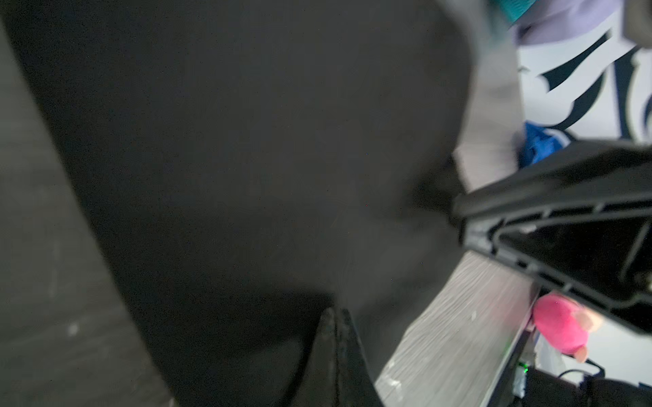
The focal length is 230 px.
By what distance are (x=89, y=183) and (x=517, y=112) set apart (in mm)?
621

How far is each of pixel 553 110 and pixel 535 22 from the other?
1.014ft

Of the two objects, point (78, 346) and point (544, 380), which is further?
point (544, 380)

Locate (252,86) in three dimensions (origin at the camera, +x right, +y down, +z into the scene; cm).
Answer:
(-2.7, -3.5, 7.9)

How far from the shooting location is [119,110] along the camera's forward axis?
0.206 ft

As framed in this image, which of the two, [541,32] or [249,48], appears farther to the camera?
[541,32]

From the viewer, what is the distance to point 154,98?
0.215ft

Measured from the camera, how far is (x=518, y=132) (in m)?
0.46

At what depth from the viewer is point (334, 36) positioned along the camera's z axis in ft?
0.33

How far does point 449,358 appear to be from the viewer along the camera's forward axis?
0.740 feet

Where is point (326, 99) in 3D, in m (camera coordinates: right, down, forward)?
(-0.002, -0.038, 0.095)

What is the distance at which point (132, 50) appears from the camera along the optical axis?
2.50 inches

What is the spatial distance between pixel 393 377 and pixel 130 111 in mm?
209

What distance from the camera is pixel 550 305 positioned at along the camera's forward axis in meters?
0.42

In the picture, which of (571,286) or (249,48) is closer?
(249,48)

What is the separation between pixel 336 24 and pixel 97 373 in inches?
5.85

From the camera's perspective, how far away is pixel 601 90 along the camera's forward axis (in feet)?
1.51

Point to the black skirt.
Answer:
(247,158)
